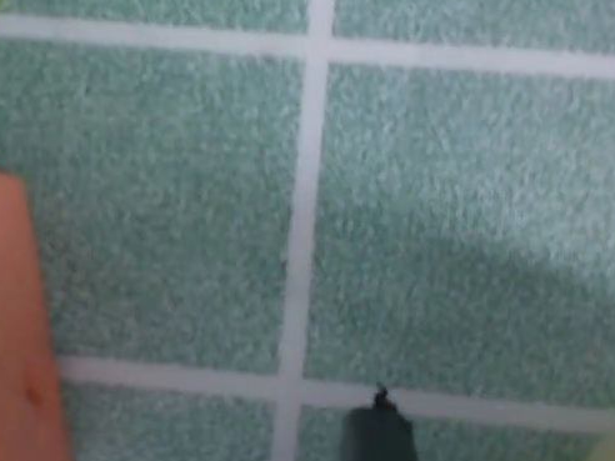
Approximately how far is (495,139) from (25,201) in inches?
2.28

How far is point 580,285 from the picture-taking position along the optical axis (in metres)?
0.141

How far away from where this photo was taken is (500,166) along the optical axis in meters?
0.142

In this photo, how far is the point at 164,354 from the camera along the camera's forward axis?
0.457ft

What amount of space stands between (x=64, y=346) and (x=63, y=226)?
0.015 meters

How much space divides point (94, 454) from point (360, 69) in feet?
0.190

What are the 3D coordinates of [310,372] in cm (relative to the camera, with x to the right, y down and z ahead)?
(0.0, 1.7, 14.0)

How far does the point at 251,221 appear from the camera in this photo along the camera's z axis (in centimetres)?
14.0

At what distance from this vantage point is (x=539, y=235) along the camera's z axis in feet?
0.464

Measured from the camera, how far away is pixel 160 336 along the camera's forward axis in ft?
0.457

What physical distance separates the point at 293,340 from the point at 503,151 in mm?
34

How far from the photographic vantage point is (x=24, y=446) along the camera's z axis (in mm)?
116

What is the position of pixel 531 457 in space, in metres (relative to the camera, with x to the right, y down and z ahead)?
(0.027, 0.027, 0.140)

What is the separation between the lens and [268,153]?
0.141 metres

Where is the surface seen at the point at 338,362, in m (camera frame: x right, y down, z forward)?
(0.004, 0.016, 0.140)

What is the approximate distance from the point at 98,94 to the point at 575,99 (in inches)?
2.30

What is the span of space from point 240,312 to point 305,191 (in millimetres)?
17

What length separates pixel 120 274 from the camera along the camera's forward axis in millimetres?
139
